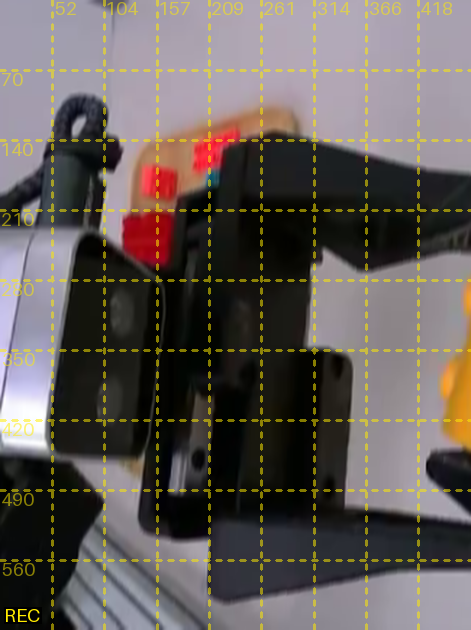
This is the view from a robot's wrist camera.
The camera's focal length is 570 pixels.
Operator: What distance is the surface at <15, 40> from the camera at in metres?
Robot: 0.713 m
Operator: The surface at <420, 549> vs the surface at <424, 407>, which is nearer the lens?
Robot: The surface at <420, 549>
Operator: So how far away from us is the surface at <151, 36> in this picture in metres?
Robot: 0.708 m
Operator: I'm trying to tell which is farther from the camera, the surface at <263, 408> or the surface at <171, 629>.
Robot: The surface at <171, 629>
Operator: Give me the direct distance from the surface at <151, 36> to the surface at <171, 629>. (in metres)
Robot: 0.663 m
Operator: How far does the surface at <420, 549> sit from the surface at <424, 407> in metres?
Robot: 0.276 m
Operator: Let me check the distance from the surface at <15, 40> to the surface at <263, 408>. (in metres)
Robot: 0.717 m
